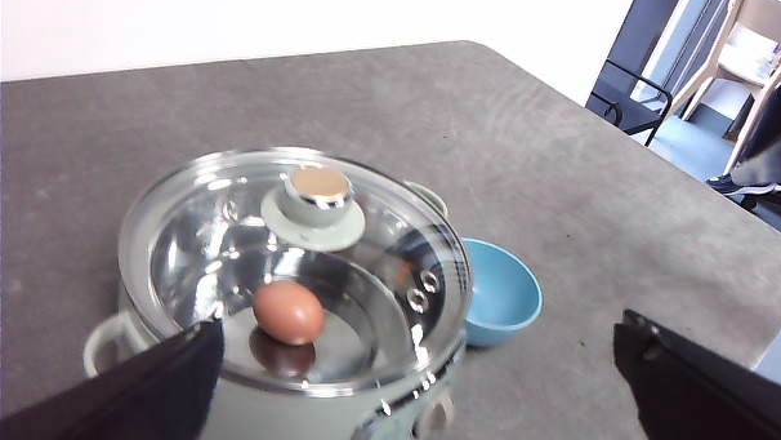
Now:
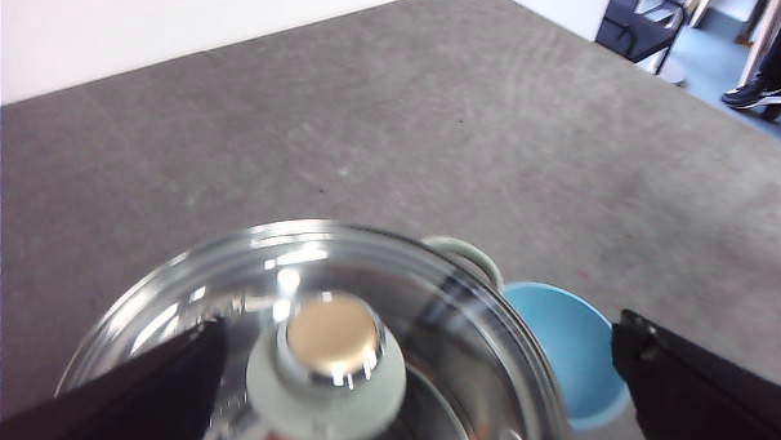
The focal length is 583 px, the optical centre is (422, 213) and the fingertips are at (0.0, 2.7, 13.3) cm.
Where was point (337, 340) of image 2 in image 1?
[321, 187]
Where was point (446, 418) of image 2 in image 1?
[387, 300]
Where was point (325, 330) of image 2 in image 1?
[315, 182]
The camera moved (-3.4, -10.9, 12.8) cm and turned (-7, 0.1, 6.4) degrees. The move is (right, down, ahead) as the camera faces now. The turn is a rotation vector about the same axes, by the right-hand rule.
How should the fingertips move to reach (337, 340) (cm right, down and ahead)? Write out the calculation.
Same point in image 1: (321, 187)
Lens distortion: small
With the camera's turn undone = (321, 187) rotated by (7, -0.1, -6.4) degrees = (312, 127)
Parallax in y = 127 − 340 = -213 px
Pixels from centre = 127 − 213 = -86 px
Depth = (focal length × move down − pixels from centre × move ahead) / parallax = (583 × (-10.9) − (-86) × 12.8) / (-213) = (-6354.7 − (-1100.8)) / (-213) = -5253.9 / (-213) = 24.7 cm
Right of the camera = (x − centre x) × depth / focal length = (337 − 422) × 24.7 / 583 = -3.6 cm
Down from the camera = (y − centre y) × depth / focal length = (340 − 213) × 24.7 / 583 = 5.4 cm
From the fingertips = (right, down, depth) − fingertips = (-3.6, 5.4, 24.7) − (0.0, 2.7, 13.3) = (-3.6, 2.7, 11.4) cm
Would closing now pinch that exact spot? no
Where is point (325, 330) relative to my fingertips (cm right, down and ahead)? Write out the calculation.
Same point in image 1: (315, 182)
Lens distortion: small
With the camera's turn undone = (315, 182) rotated by (7, -0.1, -6.4) degrees = (306, 122)
Parallax in y = 122 − 330 = -208 px
Pixels from centre = 122 − 213 = -91 px
Depth = (focal length × move down − pixels from centre × move ahead) / parallax = (583 × (-10.9) − (-91) × 12.8) / (-208) = (-6354.7 − (-1164.8)) / (-208) = -5189.9 / (-208) = 25.0 cm
Right of the camera = (x − centre x) × depth / focal length = (325 − 422) × 25.0 / 583 = -4.2 cm
Down from the camera = (y − centre y) × depth / focal length = (330 − 213) × 25.0 / 583 = 5.0 cm
From the fingertips = (right, down, depth) − fingertips = (-4.2, 5.0, 25.0) − (0.0, 2.7, 13.3) = (-4.2, 2.3, 11.7) cm
Would closing now pinch that exact spot? no
